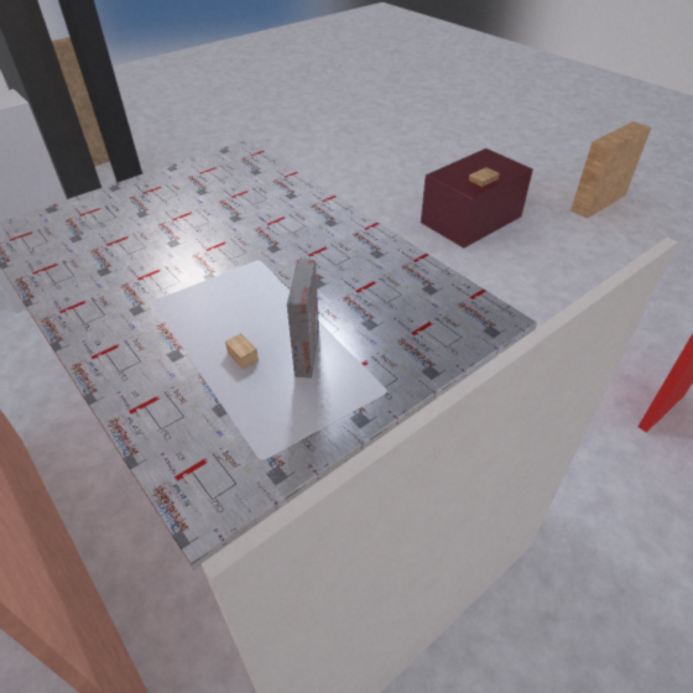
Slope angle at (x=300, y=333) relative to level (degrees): 90
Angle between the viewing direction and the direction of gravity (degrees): 45
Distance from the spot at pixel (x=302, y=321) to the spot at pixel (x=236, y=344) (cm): 20.3
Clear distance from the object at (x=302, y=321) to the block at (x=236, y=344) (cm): 8.2
